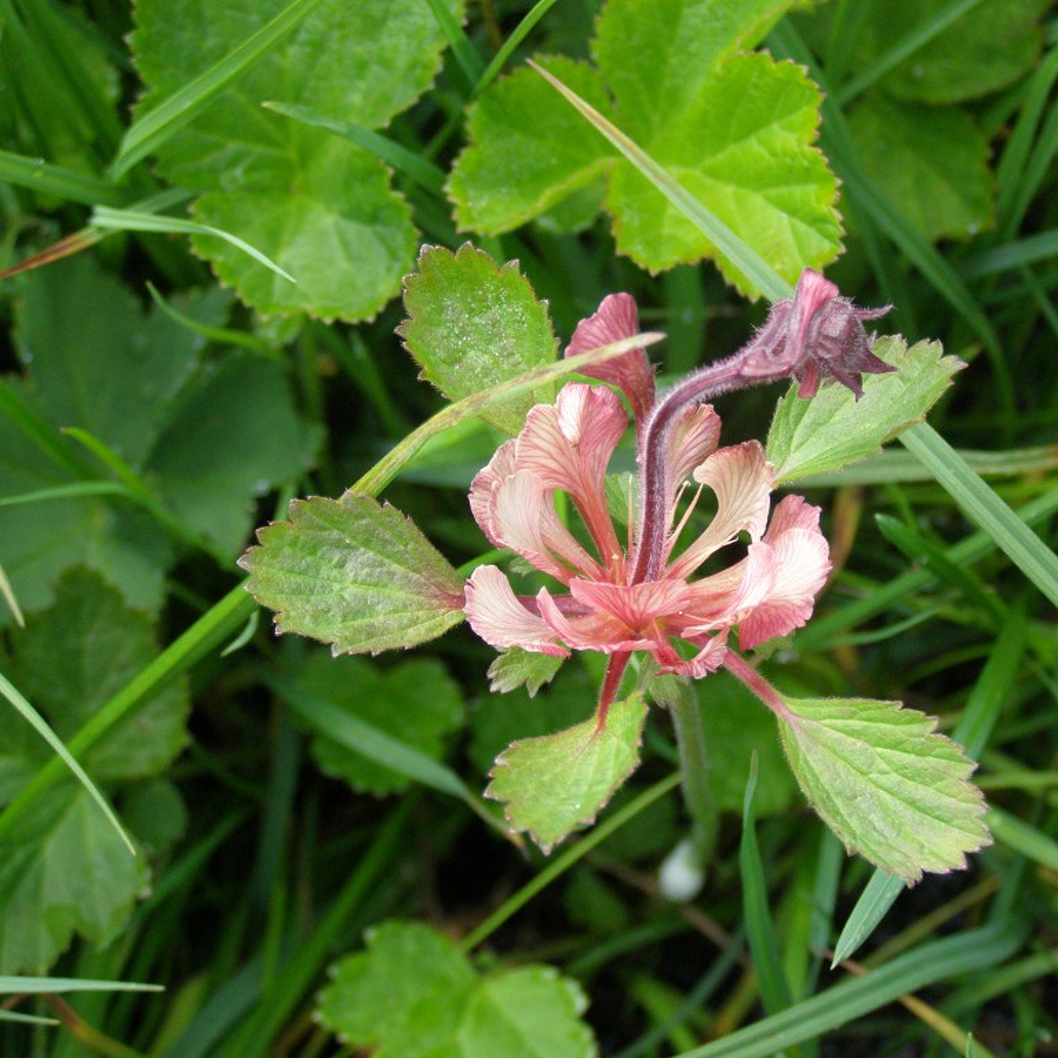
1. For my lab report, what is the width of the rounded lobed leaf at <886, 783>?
1.6 centimetres
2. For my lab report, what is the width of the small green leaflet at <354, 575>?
1.7 centimetres
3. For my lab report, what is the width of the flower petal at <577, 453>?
1.1 centimetres
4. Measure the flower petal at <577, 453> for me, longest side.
2.0 centimetres
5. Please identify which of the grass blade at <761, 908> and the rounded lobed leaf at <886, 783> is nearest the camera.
the rounded lobed leaf
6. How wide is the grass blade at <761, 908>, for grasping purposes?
0.3 centimetres
